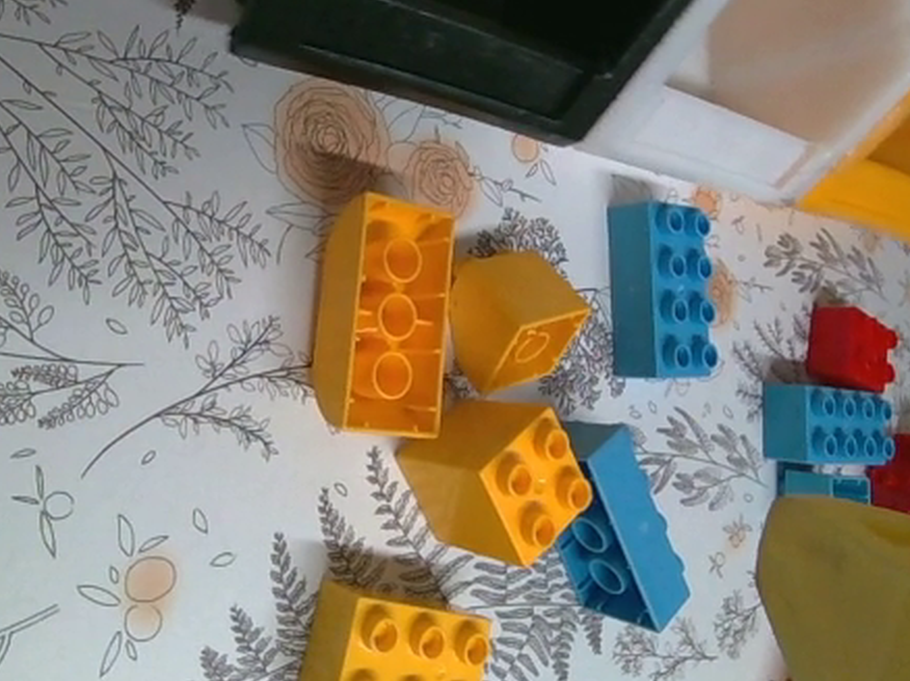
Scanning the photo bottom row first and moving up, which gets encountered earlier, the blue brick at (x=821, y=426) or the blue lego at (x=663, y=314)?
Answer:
the blue brick
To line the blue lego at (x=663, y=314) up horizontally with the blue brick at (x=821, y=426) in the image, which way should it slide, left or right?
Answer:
right
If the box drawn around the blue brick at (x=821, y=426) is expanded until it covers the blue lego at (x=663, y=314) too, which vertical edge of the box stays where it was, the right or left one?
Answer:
right
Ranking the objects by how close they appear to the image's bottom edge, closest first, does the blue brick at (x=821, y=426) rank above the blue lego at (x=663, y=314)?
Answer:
yes
